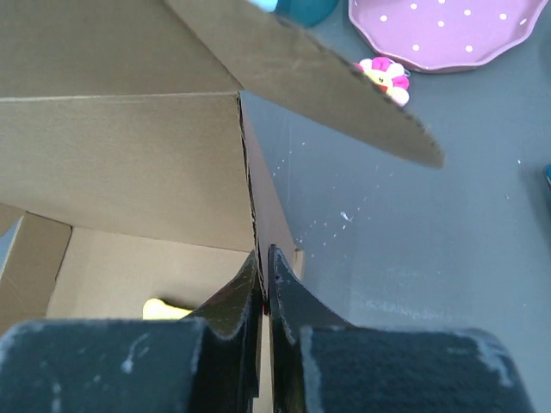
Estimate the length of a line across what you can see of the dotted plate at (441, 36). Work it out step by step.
Real span: about 15.4 cm
Edge pixels: (363, 36), (528, 36)
Apparent span = 528 - 363 = 165 px
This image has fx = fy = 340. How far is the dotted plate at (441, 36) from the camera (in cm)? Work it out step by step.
Depth = focal length * real span / apparent span = 340 * 15.4 / 165 = 31.7 cm
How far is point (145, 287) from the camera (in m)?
0.336
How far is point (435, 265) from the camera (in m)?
0.304
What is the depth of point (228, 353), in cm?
4.4
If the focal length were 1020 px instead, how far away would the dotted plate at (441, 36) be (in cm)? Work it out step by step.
Depth = focal length * real span / apparent span = 1020 * 15.4 / 165 = 95.2 cm
